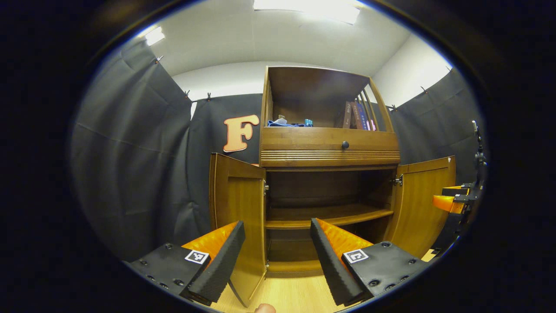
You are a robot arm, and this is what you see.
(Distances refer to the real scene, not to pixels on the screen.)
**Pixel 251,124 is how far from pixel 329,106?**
596 millimeters

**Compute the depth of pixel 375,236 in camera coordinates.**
470 millimeters

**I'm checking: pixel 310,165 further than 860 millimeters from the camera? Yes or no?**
no

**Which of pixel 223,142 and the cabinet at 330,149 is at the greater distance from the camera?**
pixel 223,142

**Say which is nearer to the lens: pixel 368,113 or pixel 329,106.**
pixel 368,113

